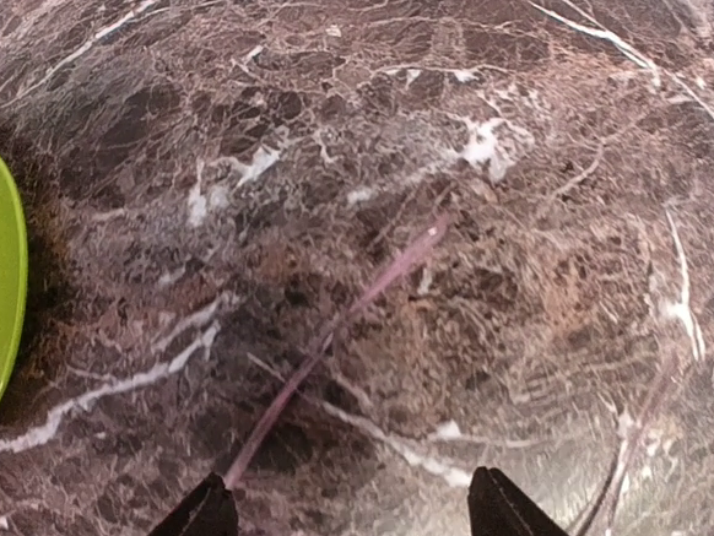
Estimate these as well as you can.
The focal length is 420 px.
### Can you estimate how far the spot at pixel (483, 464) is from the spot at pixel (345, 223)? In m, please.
approx. 0.105 meters

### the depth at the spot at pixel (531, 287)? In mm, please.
approx. 153 millimeters

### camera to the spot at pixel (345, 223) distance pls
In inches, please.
approx. 6.1 inches

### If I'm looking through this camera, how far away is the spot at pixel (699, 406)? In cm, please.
approx. 14.5 centimeters

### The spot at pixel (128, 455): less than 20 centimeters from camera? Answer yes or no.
yes

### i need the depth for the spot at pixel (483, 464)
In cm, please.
approx. 14.2 centimeters

